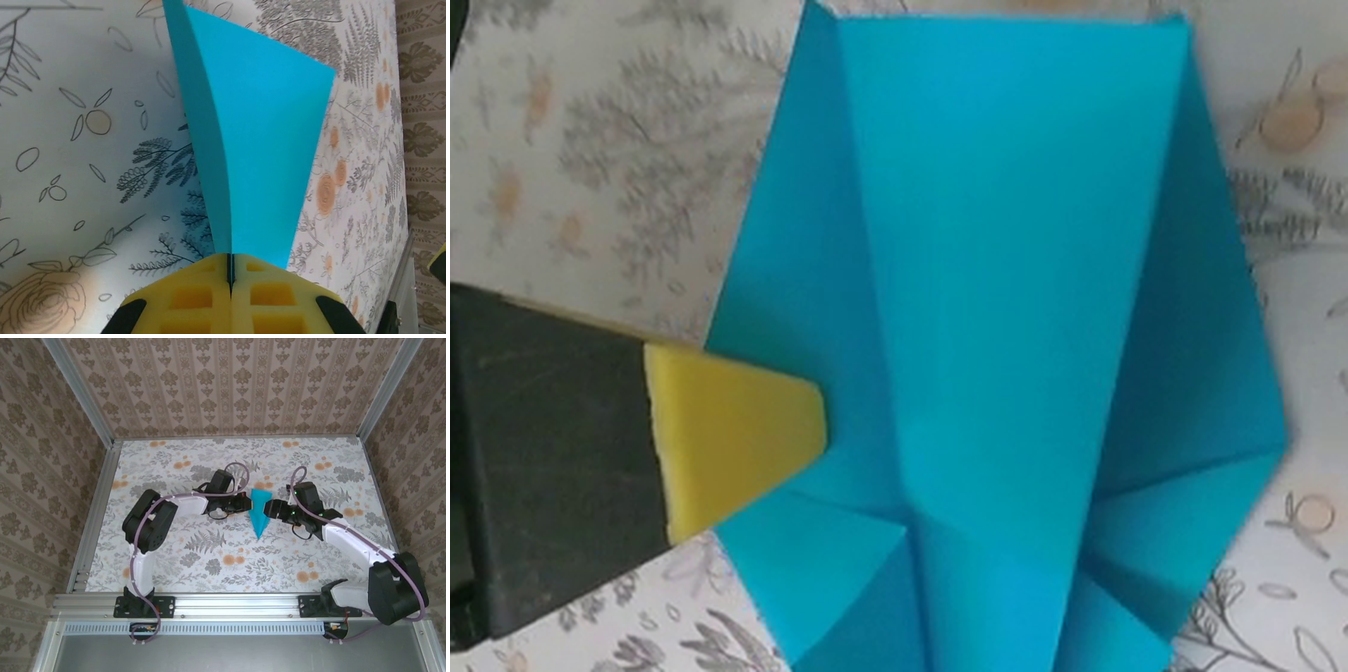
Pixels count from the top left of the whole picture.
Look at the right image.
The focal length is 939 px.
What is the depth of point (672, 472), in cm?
16.0
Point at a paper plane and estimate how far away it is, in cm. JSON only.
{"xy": [997, 359], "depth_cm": 16.8}
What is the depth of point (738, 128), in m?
0.267
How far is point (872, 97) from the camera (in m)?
0.182
